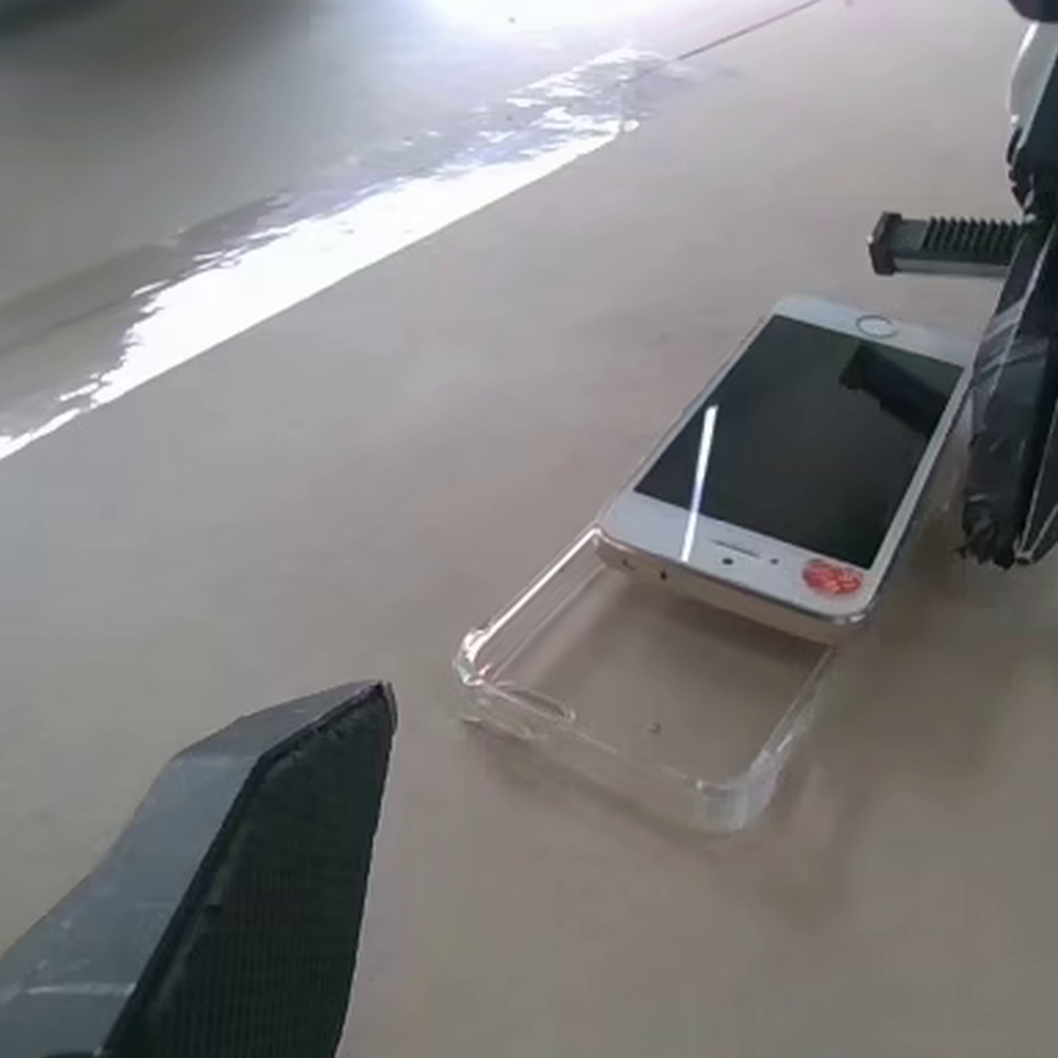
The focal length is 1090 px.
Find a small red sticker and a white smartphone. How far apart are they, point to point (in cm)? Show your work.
Small red sticker: at (829, 576), depth ≈ 19.8 cm
White smartphone: at (774, 502), depth ≈ 21.2 cm
Difference in the image plane ≈ 1.8 cm
Depth difference = 21.2 - 19.8 = 1.4 cm
Straight-line distance = √(difference in the image plane² + depth difference²) = √(1.8² + 1.4²) = 2.3 cm
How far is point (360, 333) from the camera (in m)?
0.27
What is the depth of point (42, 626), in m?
0.19
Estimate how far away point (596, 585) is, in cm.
21.5
